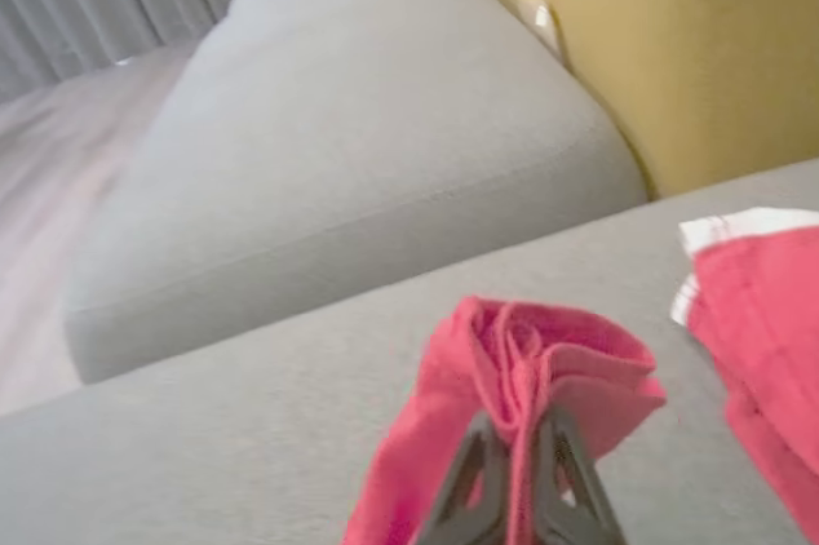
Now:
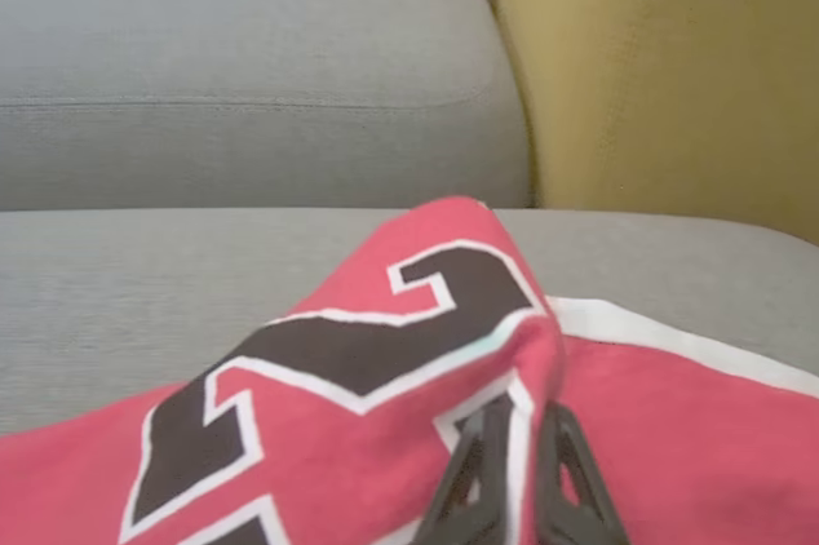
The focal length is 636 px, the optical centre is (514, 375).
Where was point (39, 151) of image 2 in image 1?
[275, 286]
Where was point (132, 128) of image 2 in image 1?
[335, 248]
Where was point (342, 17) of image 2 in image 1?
[459, 118]
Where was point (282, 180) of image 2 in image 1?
[452, 252]
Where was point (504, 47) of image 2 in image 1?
[592, 96]
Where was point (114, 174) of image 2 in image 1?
[330, 287]
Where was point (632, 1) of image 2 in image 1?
[698, 8]
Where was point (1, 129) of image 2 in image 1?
[246, 278]
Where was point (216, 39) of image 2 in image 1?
[374, 166]
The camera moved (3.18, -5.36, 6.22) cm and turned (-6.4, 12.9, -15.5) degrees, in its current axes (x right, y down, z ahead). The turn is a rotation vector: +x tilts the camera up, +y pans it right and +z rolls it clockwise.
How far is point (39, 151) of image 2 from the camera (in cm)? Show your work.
Same point in image 1: (275, 286)
Lens distortion: too large to triangulate
Depth ≈ 41.6 cm
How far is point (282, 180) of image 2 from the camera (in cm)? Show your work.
Same point in image 1: (452, 252)
Lens distortion: small
Without the rotation = (452, 252) rotated by (6.4, -12.9, 15.5) degrees = (348, 136)
Parallax in x = 348 - 282 = 66 px
Pixels from centre = 348 - 514 = -166 px
Depth = (focal length × move right - pixels from centre × move ahead) / parallax = (636 × 3.18 - (-166) × 6.22) / 66 = (2022.48 - (-1032.52)) / 66 = 3055 / 66 = 46.3 cm
